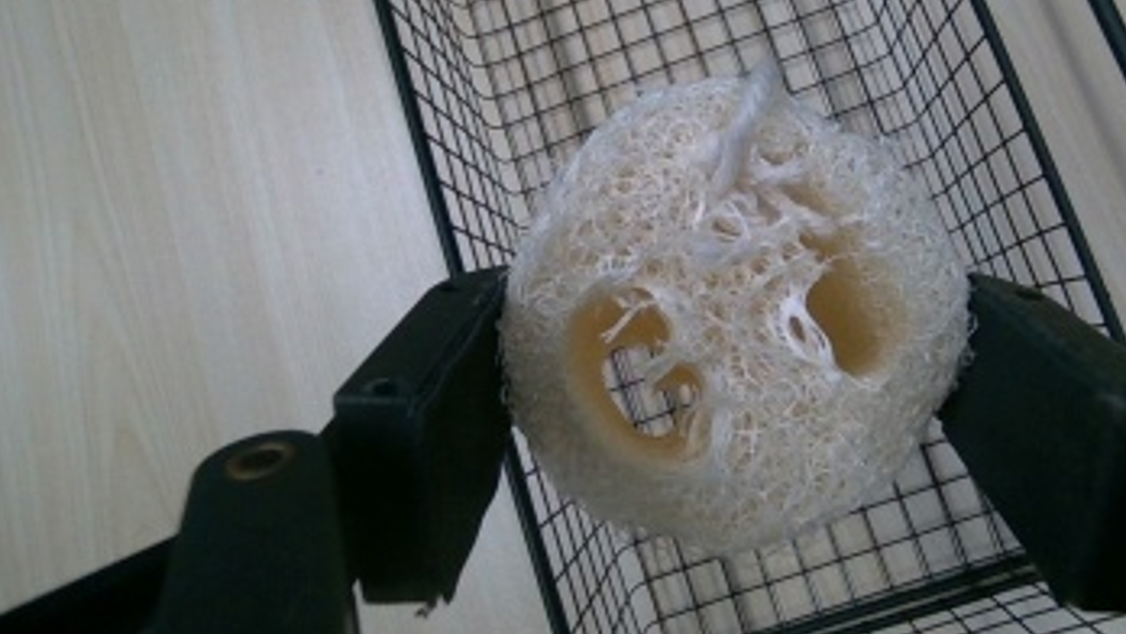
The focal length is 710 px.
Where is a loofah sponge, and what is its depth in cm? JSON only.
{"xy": [732, 247], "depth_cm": 7.7}
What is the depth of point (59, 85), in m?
0.29
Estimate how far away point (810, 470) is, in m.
0.08
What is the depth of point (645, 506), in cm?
8.1
